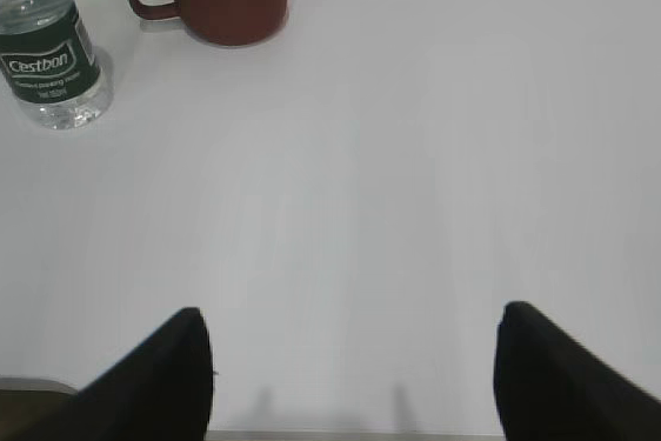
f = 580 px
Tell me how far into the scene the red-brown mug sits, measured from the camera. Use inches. 16.0 inches
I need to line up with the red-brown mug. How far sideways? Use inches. left: 3.5 inches
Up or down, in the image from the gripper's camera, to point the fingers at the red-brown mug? up
